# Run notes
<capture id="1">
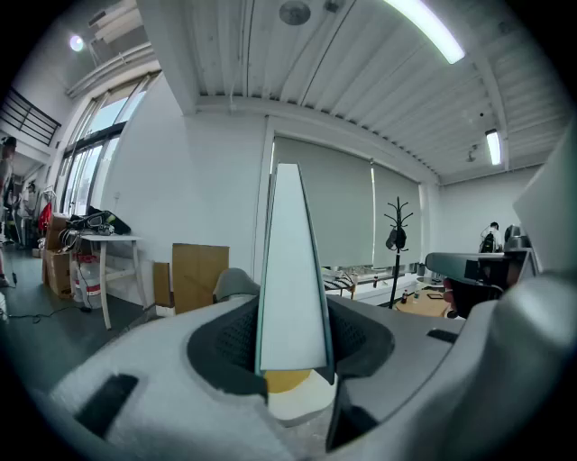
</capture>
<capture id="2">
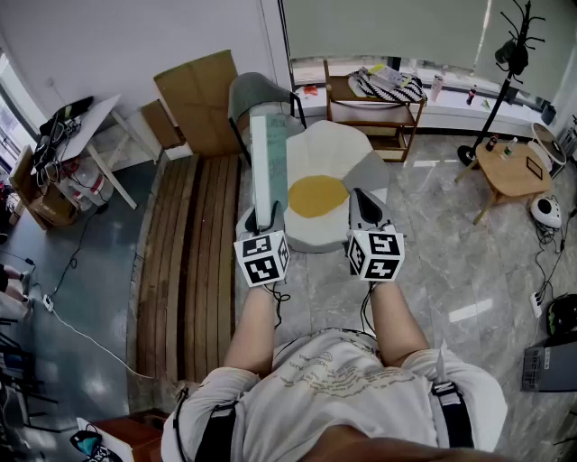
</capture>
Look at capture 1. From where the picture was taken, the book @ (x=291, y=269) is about 0.08m away.
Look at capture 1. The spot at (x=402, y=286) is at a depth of 2.01m.
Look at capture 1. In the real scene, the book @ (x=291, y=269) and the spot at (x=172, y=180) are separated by 1.85m, point to point.
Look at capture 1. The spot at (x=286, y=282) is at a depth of 0.08m.
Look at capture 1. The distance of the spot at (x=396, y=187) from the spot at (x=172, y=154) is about 3.77m.
